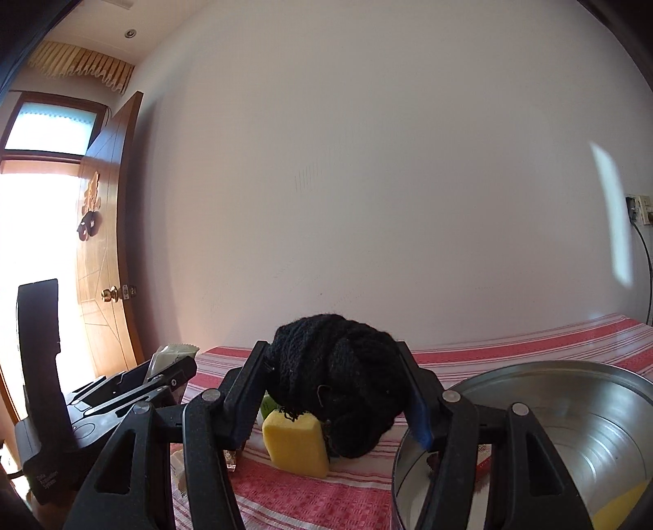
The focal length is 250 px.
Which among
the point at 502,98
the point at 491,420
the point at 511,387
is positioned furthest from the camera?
the point at 502,98

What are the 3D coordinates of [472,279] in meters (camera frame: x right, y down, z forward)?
(0.298, -0.005, 0.464)

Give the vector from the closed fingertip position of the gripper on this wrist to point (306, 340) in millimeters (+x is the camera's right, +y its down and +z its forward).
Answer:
(-9, -15, -41)

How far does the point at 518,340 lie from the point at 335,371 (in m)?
0.542

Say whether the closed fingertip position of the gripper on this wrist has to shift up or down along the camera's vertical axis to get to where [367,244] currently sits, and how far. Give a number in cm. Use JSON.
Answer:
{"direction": "up", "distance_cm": 11.7}

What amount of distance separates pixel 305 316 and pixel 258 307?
0.450 ft

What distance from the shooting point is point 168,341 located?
819 millimetres

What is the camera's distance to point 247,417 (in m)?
0.070

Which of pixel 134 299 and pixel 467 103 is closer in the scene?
pixel 467 103

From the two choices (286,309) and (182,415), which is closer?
(182,415)

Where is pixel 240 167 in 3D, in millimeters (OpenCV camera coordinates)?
(-242, -314, 612)

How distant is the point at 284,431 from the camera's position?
7.68 inches

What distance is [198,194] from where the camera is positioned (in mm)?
675

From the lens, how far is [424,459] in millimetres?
181

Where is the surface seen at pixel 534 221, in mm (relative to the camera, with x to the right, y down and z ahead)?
(443, -130, 397)

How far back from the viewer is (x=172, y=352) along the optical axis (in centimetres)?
18.1

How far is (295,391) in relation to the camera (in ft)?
0.265

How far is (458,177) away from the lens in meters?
0.444

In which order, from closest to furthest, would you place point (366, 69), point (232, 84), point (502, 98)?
point (502, 98) < point (366, 69) < point (232, 84)

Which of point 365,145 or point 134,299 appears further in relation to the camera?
point 134,299

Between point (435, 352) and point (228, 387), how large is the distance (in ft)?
1.583

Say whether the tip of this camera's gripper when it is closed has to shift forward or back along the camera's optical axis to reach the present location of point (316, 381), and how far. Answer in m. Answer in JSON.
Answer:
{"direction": "back", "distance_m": 0.050}

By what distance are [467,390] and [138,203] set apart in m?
1.212

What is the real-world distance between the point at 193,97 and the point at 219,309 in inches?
31.81

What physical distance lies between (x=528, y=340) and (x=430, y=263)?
11.24 inches

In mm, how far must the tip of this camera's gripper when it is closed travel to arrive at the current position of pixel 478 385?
191

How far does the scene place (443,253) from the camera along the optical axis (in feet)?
1.570
